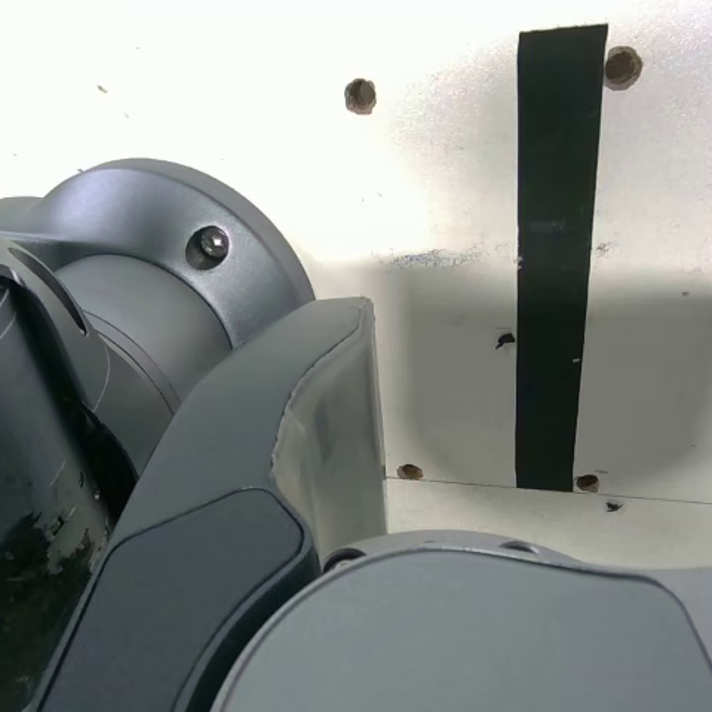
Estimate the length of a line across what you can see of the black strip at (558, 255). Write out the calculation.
Real size ≈ 2.0 cm
Endpoints: (517, 253), (590, 258)
Apparent size = √((590 - 517)² + (258 - 253)²) = 73 px
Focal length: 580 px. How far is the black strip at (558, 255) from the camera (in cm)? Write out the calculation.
Distance from the camera = focal length · real size / apparent size = 580 · 2.0 / 73 = 15.9 cm
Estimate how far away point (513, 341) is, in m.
0.183
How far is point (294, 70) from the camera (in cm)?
15.4
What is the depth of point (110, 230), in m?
0.168
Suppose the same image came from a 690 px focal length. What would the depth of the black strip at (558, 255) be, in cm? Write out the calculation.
Distance from the camera = focal length · real size / apparent size = 690 · 2.0 / 73 = 18.9 cm
